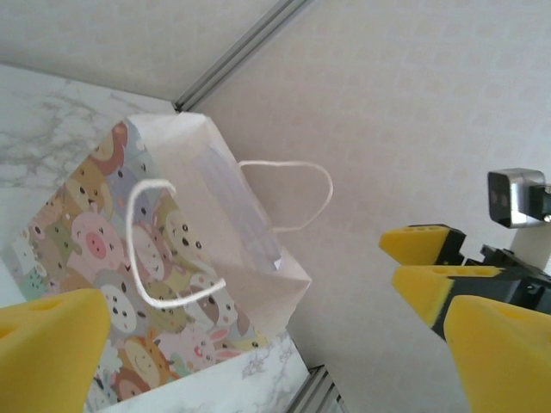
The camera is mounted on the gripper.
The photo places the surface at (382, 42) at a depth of 65.3 cm.
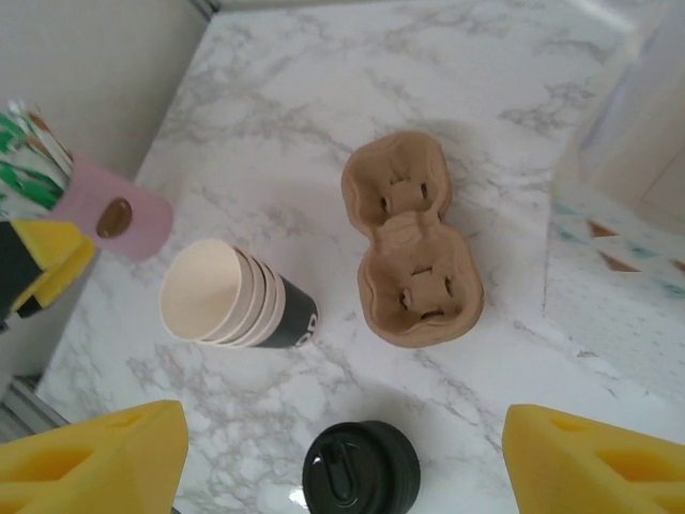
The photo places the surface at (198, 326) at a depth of 35.7 cm.
